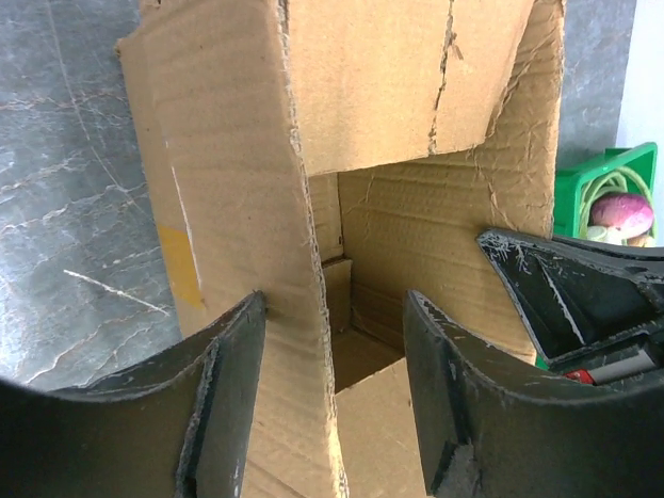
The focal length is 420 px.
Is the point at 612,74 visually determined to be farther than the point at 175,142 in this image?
Yes

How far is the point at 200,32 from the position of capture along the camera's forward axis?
136mm

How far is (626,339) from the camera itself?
19.0 centimetres

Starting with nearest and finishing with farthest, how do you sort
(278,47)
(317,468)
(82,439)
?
1. (82,439)
2. (278,47)
3. (317,468)

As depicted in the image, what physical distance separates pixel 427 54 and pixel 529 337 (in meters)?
0.169

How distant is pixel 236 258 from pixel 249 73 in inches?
2.71

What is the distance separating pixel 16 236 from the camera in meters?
0.229

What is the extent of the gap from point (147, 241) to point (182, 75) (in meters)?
0.146

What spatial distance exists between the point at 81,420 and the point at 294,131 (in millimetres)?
91

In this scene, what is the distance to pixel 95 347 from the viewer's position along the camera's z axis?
0.865ft

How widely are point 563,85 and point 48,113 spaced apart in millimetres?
565

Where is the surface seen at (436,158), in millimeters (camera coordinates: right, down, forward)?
(65, -56, 259)

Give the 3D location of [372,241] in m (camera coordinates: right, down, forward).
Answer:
(0.031, -0.006, 0.318)

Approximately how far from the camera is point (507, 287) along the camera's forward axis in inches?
9.36

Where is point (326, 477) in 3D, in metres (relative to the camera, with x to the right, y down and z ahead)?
(-0.002, 0.084, 0.154)

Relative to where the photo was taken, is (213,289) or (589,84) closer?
(213,289)

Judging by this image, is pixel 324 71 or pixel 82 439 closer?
pixel 82 439

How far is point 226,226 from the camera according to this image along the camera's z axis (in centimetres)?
16.0

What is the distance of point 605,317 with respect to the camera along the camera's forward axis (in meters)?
0.203

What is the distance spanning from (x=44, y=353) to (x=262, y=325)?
185 millimetres

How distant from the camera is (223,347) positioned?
96 millimetres

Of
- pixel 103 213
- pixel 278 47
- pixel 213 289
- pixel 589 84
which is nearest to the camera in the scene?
pixel 278 47

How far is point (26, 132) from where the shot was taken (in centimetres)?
22.2
